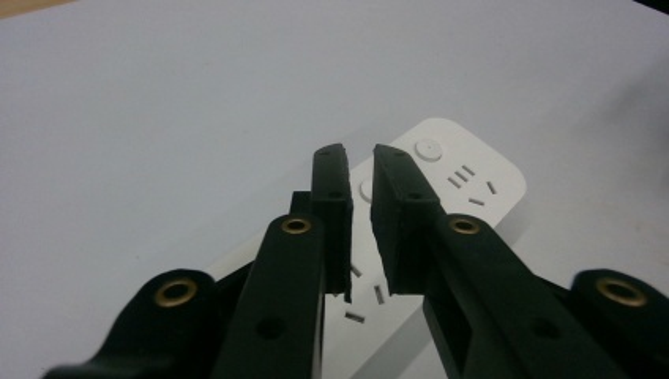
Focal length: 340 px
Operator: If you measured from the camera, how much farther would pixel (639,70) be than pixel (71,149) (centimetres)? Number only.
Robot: 9.9
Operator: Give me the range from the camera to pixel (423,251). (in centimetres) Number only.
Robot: 8.6
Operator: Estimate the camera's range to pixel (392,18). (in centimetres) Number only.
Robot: 32.0
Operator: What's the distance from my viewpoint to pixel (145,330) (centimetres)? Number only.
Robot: 5.4
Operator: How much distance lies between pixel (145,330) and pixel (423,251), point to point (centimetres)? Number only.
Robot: 6.2
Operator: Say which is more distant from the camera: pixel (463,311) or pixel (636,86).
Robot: pixel (636,86)
